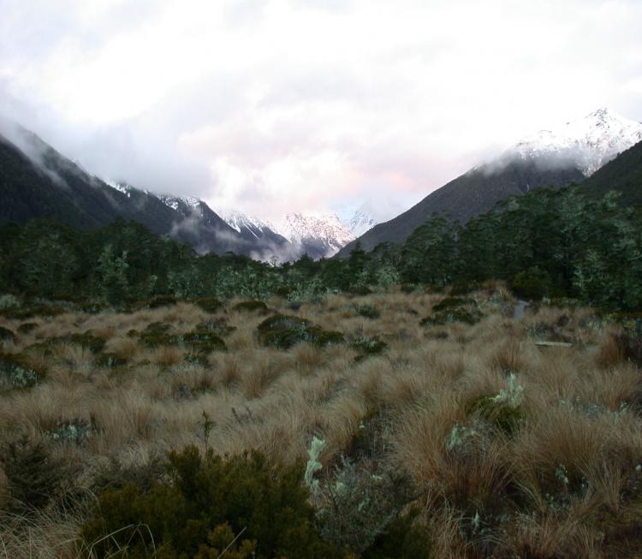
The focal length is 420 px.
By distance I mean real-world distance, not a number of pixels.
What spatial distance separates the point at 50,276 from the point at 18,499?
34649mm

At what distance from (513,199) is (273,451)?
2496 cm

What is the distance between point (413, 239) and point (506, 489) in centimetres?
2775

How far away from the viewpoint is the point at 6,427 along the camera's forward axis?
13.1 ft

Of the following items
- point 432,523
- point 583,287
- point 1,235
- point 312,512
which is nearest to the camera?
point 312,512

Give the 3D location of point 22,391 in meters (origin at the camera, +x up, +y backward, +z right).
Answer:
(-1.45, -5.45, -3.87)

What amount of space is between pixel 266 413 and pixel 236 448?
1255mm

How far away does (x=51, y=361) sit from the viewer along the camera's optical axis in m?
7.69

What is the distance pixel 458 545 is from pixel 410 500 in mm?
484

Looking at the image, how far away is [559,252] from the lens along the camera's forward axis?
18578 mm

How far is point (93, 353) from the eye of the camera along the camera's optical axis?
29.1ft

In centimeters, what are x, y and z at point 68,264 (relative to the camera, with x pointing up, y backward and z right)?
(131, -3784, -2267)

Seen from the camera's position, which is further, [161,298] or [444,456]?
[161,298]

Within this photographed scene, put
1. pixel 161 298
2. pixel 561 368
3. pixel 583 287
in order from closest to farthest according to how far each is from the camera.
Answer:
pixel 561 368
pixel 583 287
pixel 161 298

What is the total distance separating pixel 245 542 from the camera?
3.81 feet

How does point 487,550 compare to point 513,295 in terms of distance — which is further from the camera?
point 513,295

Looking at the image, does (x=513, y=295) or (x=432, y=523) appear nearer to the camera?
(x=432, y=523)

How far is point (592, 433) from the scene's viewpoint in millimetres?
2611

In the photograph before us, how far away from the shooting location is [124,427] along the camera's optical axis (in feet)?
13.4

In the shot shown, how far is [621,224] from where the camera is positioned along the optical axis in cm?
1705

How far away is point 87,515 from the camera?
6.62 ft

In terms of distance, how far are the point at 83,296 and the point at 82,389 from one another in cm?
2093

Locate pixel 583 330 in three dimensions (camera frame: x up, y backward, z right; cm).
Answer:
(-95, -793, 494)
